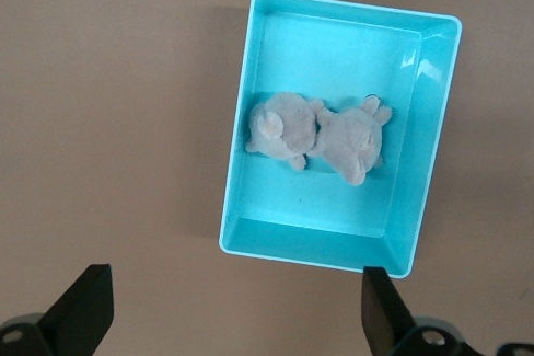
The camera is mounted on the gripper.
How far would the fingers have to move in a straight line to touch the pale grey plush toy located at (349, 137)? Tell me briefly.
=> Approximately 15 in.
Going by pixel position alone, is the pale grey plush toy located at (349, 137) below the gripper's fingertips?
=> No.
